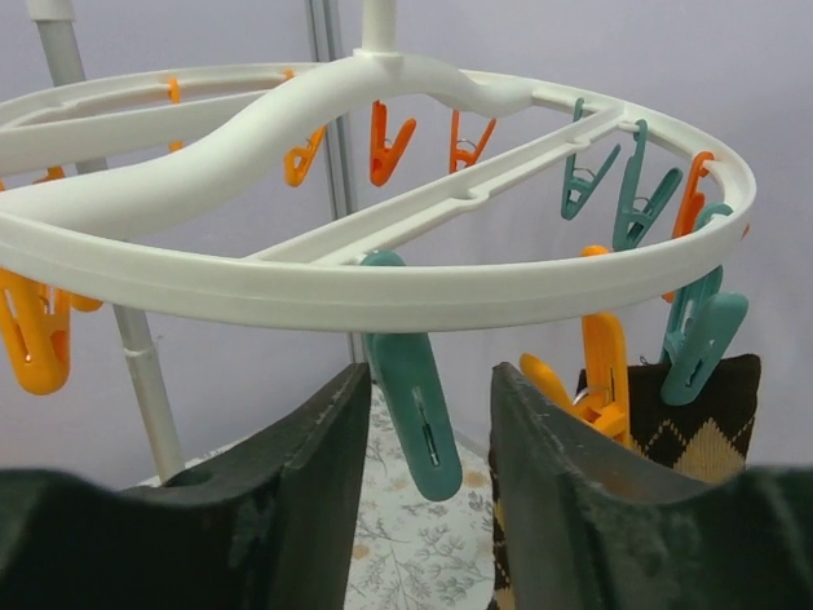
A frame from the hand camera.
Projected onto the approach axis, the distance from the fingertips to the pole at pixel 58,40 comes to 28 cm.
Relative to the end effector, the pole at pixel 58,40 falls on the left.
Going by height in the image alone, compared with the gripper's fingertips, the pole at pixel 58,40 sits higher.
